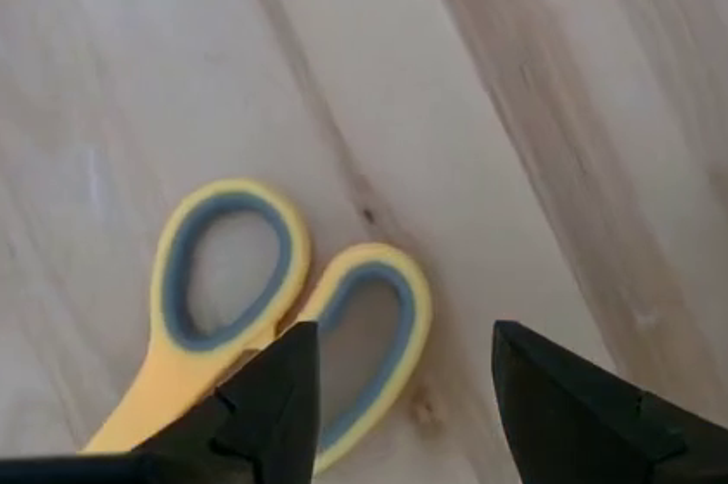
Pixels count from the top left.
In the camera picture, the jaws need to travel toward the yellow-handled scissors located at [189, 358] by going down.
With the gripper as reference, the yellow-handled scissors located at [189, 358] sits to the left.
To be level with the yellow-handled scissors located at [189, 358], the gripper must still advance 1 in.
